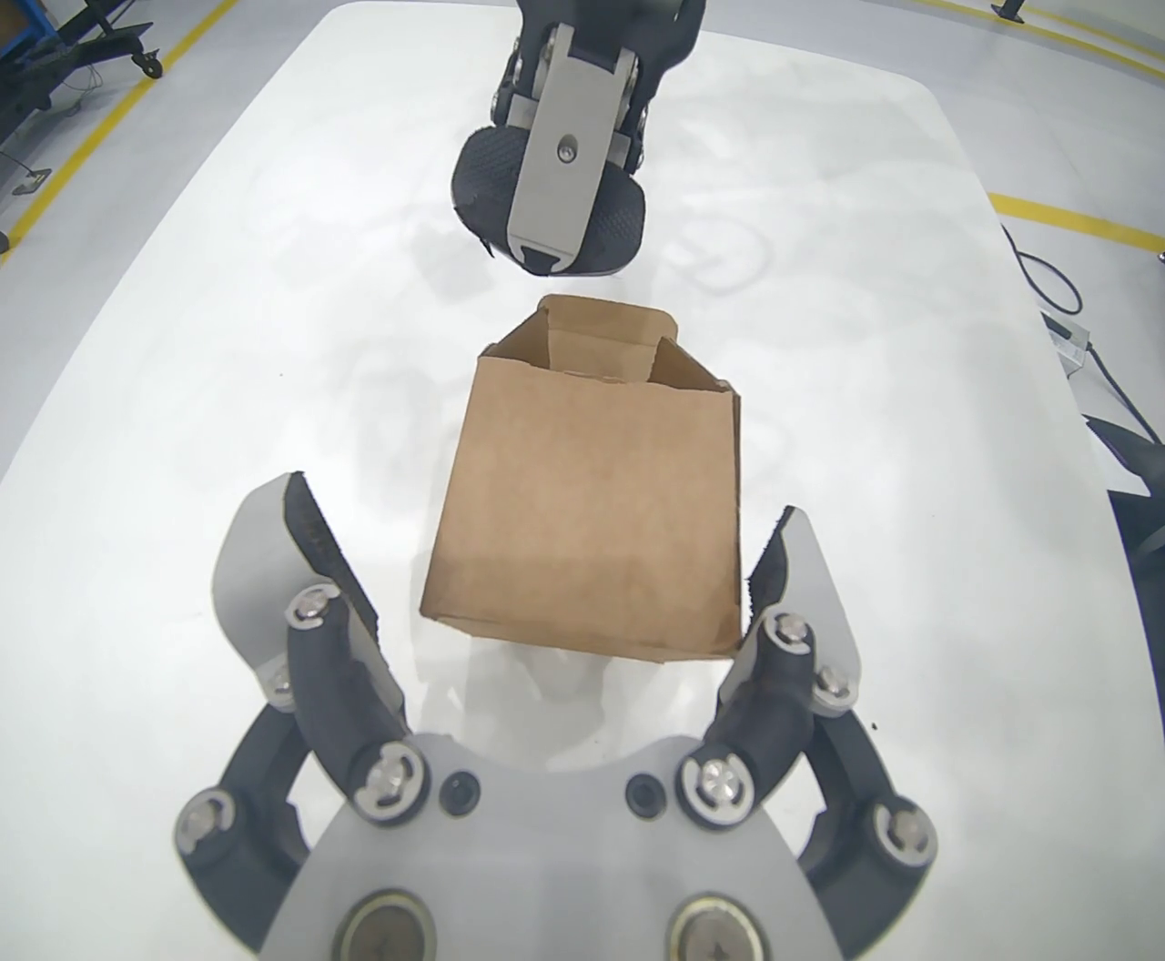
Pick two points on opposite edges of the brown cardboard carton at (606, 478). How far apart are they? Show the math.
Actual size ≈ 8.0 cm
Edge pixels: (455, 455), (739, 499)
Size in the image = √((739 - 455)² + (499 - 455)²) = 287 px
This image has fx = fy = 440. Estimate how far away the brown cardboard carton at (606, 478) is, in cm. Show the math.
Distance = focal length · actual size / size in the image = 440 · 8.0 / 287 = 12.3 cm
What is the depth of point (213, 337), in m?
0.23
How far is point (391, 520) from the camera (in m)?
0.20
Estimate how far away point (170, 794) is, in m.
0.15
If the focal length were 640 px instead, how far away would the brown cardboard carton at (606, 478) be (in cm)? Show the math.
Distance = focal length · actual size / size in the image = 640 · 8.0 / 287 = 17.8 cm
